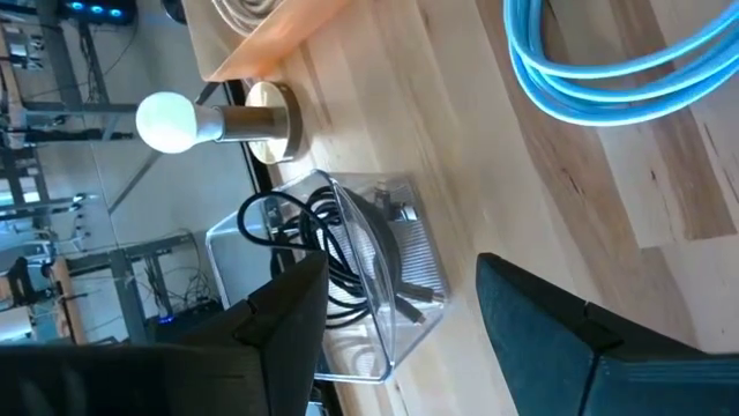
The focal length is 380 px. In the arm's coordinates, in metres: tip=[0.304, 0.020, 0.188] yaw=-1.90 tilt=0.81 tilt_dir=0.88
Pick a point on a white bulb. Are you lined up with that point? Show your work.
White bulb: at (178, 125)
Going straight down, the gripper lands at: (590, 221)
Error right in the picture ≈ -0.318 m
Error up in the picture ≈ 0.081 m
Picture right, in the arm's axes = (cos(yaw), sin(yaw)) = (cos(-1.90), sin(-1.90)) = (-0.323, -0.946)
Picture up, in the arm's axes = (-sin(yaw), cos(yaw)) = (0.946, -0.323)
Move = error right * picture right + error up * picture up = -0.318 * (-0.323, -0.946) + 0.081 * (0.946, -0.323) = (0.179, 0.275) m
New position = tip + move = (0.304, 0.020) + (0.179, 0.275) = (0.483, 0.295) m
Distance to move = sqrt(0.179^2 + 0.275^2) = 0.328 m
Lined up (within 0.02 m)? 0.328 >= 0.02, so no
